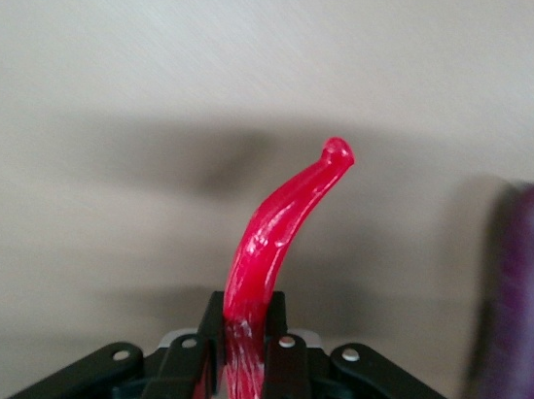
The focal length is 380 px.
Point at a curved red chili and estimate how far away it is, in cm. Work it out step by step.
Location: (283, 221)
Edge pixels: (226, 379), (311, 164)
Span in the image = √((311 − 226)² + (379 − 164)²) = 231 px
Real span ≈ 8.6 cm
Distance from the camera = focal length × real span ÷ span in the image = 380 × 8.6 ÷ 231 = 14.1 cm
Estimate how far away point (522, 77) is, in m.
0.163
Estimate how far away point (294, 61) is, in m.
0.155
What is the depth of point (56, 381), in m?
0.098
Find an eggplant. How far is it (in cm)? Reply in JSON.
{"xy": [529, 293], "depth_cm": 15.6}
